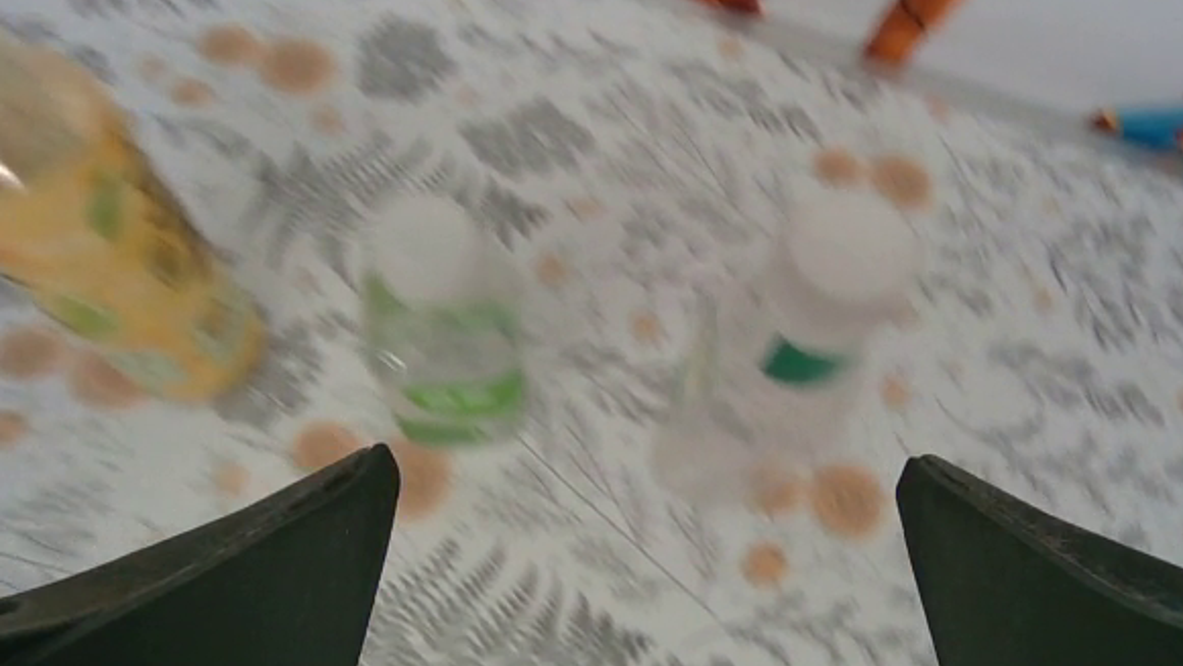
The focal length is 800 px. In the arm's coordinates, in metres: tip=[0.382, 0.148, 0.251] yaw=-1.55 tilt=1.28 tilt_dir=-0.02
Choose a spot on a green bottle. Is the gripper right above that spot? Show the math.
Green bottle: pixel (440, 345)
Going straight down, the gripper lands at: (586, 615)
Offset right in the image ≈ -0.059 m
Offset up in the image ≈ 0.077 m
Image right, in the arm's axes = (cos(yaw), sin(yaw)) = (cos(-1.55), sin(-1.55)) = (0.021, -1.000)
Image up, in the arm's axes = (-sin(yaw), cos(yaw)) = (1.000, 0.021)
Move = offset right × image right + offset up × image up = -0.059 × (0.021, -1.000) + 0.077 × (1.000, 0.021) = (0.076, 0.061) m
New position = tip + move = (0.382, 0.148) + (0.076, 0.061) = (0.458, 0.209) m
Distance to move = √(0.076² + 0.061²) = 0.097 m
Lined up (within 0.02 m)? 0.097 ≥ 0.02, so no
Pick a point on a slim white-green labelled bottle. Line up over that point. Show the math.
Slim white-green labelled bottle: pixel (801, 365)
Going straight down, the gripper lands at: (586, 615)
Offset right in the image ≈ 0.057 m
Offset up in the image ≈ 0.058 m
Image right, in the arm's axes = (cos(yaw), sin(yaw)) = (cos(-1.55), sin(-1.55)) = (0.021, -1.000)
Image up, in the arm's axes = (-sin(yaw), cos(yaw)) = (1.000, 0.021)
Move = offset right × image right + offset up × image up = 0.057 × (0.021, -1.000) + 0.058 × (1.000, 0.021) = (0.059, -0.056) m
New position = tip + move = (0.382, 0.148) + (0.059, -0.056) = (0.441, 0.092) m
Distance to move = √(0.059² + (-0.056)²) = 0.081 m
Lined up before the move (within 0.02 m)? 0.081 ≥ 0.02, so no
